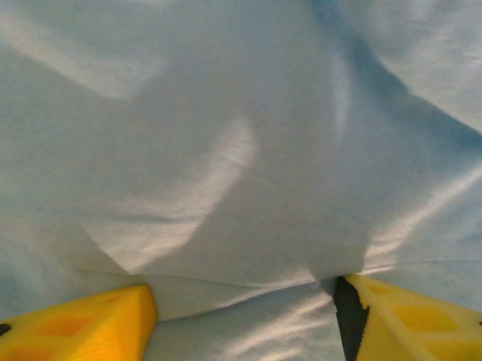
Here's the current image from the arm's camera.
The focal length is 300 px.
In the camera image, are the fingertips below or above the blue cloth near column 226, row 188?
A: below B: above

A: below

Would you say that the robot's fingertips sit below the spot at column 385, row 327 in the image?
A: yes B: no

B: no

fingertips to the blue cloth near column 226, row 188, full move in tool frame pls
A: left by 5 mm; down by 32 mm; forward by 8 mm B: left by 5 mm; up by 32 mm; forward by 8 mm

B: left by 5 mm; up by 32 mm; forward by 8 mm

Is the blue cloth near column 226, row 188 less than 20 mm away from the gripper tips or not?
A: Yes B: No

B: No

